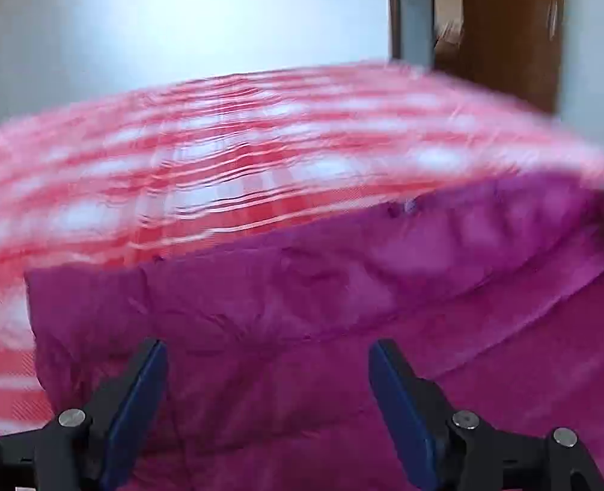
(1) Of the spot at pixel (32, 10) and the spot at pixel (238, 89), is the latter farther from the camera?
1. Yes
2. No
Solution: 2. No
(2) Which of these is closer to the viewer: the spot at pixel (274, 215) or the spot at pixel (0, 141)?
1. the spot at pixel (0, 141)
2. the spot at pixel (274, 215)
Solution: 2. the spot at pixel (274, 215)
(3) Estimate how far from the lens the spot at pixel (234, 474) is.
1. 26.6 cm
2. 15.1 cm
3. 47.1 cm
Solution: 2. 15.1 cm
(4) Let me know the depth of the spot at pixel (314, 159).
1. 121.7 cm
2. 74.5 cm
3. 198.8 cm
4. 45.6 cm
Solution: 4. 45.6 cm
(5) Depth of the spot at pixel (114, 203) from the viewer?
1. 68.2 cm
2. 40.3 cm
3. 195.3 cm
4. 115.4 cm
Solution: 2. 40.3 cm
(6) How far is the spot at pixel (234, 474) away from the spot at pixel (238, 89)?
1. 51.7 cm
2. 89.5 cm
Solution: 2. 89.5 cm
